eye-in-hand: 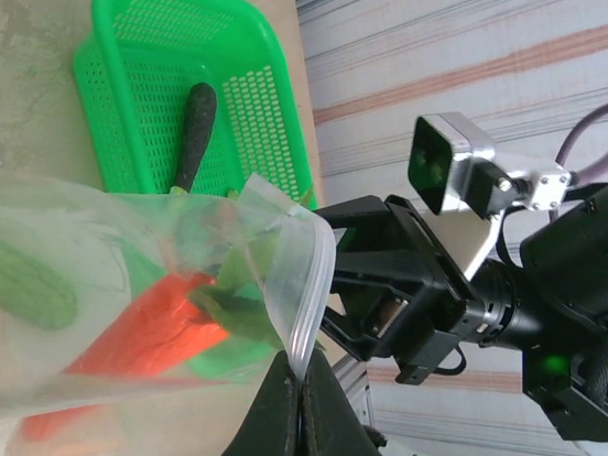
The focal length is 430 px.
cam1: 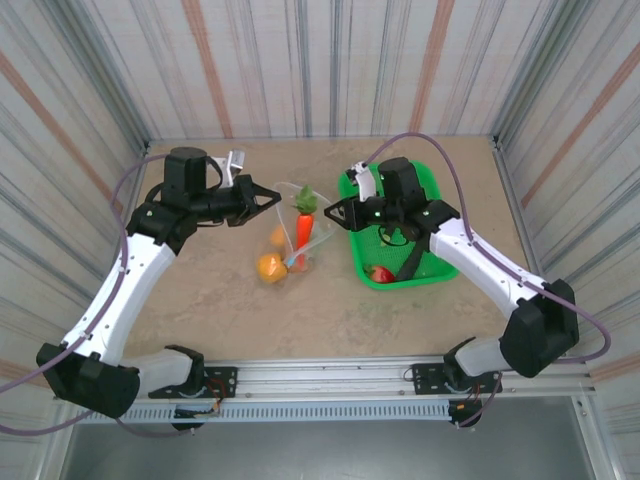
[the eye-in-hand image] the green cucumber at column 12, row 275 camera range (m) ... 0.306
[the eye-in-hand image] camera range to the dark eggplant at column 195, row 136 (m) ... 0.472
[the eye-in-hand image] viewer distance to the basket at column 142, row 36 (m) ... 0.435
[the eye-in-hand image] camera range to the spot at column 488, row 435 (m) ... 0.764
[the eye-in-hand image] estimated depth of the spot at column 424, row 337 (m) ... 0.214
